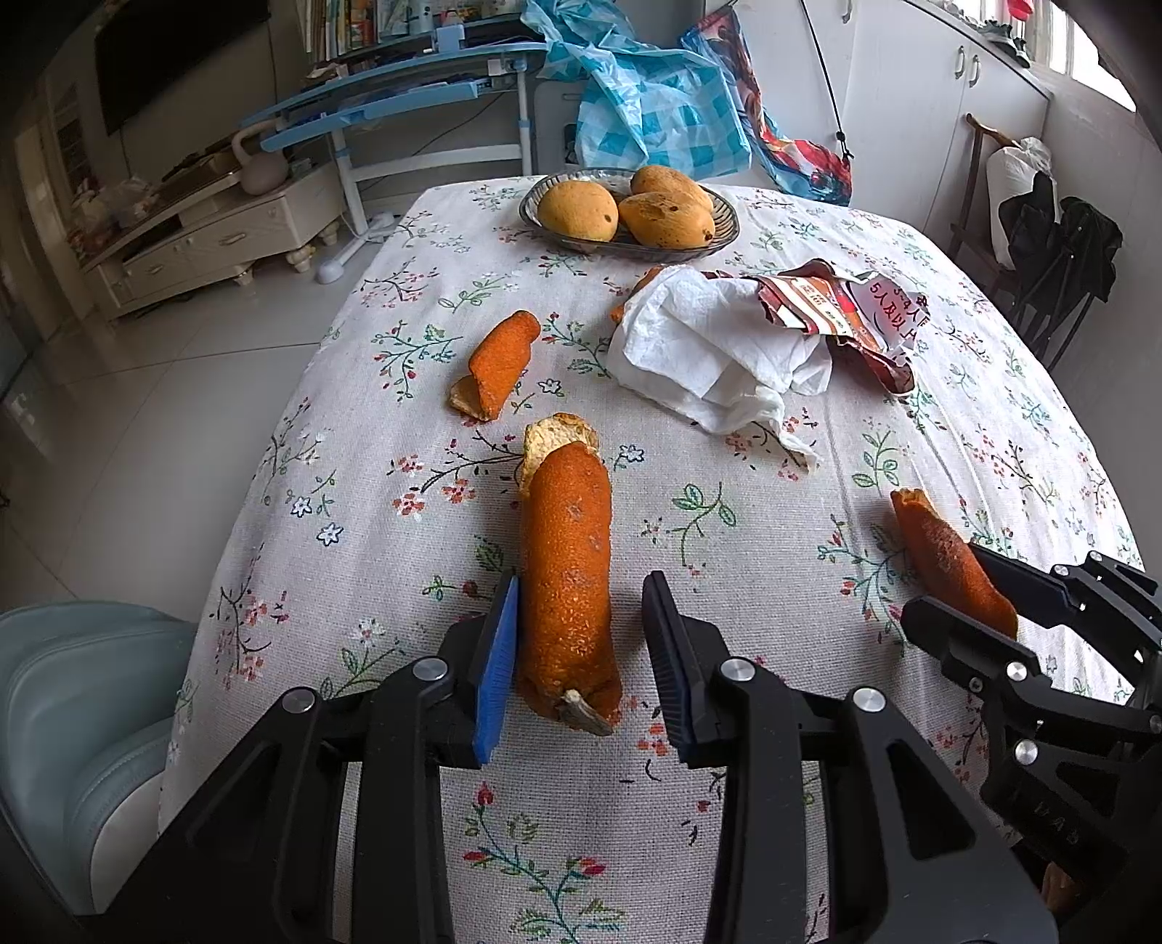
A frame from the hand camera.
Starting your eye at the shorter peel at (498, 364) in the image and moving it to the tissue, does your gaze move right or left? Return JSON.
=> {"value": "right"}
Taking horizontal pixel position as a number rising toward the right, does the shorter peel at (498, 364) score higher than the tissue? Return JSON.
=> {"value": "no"}
